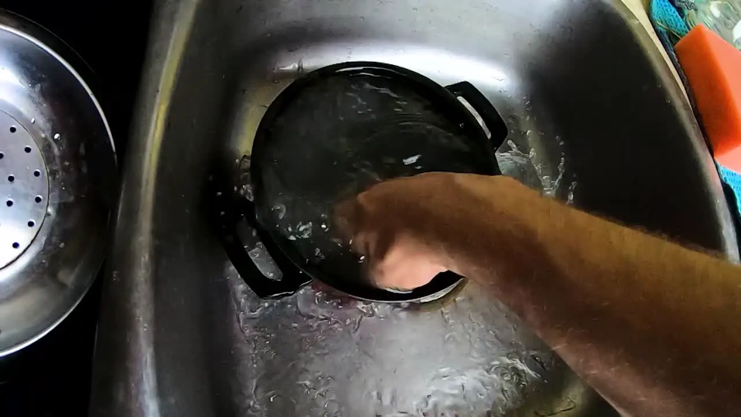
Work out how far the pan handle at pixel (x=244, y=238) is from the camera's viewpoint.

Maybe 40 inches.

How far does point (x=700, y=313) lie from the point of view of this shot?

Looks like 27 inches.

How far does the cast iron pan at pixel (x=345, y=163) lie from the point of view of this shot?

Maybe 40 inches.

